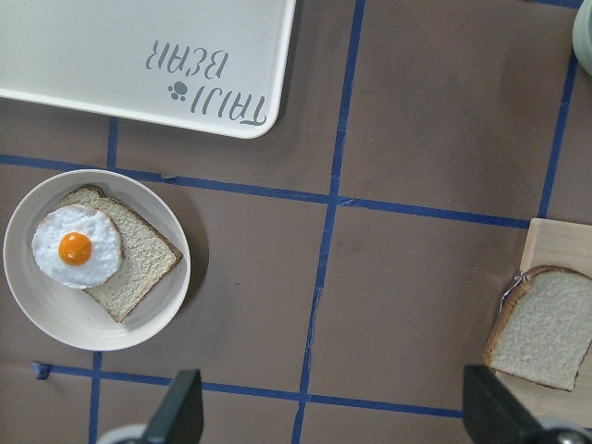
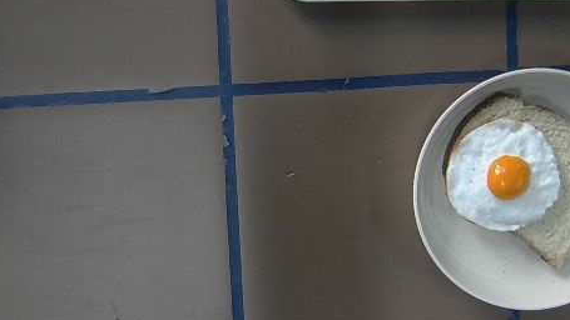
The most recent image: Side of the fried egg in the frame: right.
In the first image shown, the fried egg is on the left.
